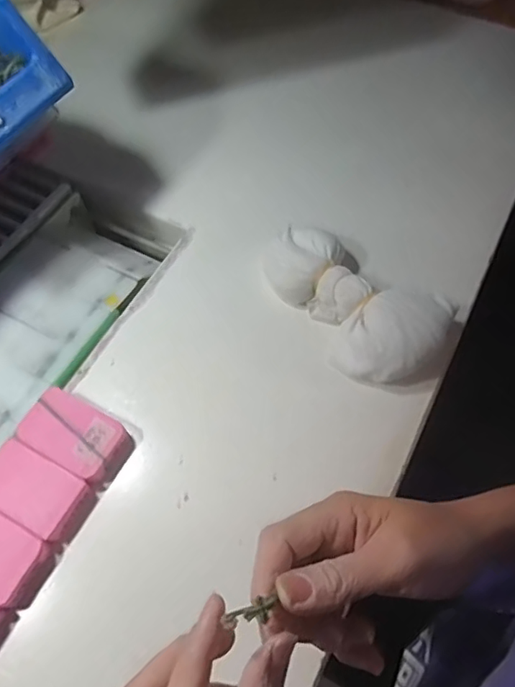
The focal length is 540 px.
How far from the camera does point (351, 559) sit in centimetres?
24.4

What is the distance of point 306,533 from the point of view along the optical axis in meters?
0.253

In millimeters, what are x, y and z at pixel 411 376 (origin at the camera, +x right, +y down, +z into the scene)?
(118, 25, 414)

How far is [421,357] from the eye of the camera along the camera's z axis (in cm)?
40.0

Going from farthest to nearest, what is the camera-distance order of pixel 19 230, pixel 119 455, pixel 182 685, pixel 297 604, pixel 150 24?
pixel 150 24, pixel 19 230, pixel 119 455, pixel 297 604, pixel 182 685

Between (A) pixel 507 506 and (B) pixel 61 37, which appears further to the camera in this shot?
(B) pixel 61 37

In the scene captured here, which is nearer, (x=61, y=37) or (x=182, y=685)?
(x=182, y=685)

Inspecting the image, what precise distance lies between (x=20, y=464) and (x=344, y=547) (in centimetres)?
24.2

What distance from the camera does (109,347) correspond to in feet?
1.461

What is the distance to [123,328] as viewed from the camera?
0.454m

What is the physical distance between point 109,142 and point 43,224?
0.392ft

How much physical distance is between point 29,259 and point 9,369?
0.366 ft

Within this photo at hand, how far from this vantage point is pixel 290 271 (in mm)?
445

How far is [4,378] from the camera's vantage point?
42.5cm

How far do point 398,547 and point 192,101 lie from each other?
52.4cm

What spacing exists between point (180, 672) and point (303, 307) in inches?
11.93

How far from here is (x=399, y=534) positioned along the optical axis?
0.247 metres

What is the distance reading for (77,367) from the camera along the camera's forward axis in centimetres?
43.8

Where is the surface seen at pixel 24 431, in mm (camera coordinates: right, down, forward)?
(-170, 64, 392)

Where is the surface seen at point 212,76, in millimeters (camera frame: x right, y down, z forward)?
(-51, -303, 613)

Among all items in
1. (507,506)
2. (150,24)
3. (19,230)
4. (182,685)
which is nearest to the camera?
(182,685)

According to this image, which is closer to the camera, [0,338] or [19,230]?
[0,338]

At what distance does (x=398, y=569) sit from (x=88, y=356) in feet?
0.986
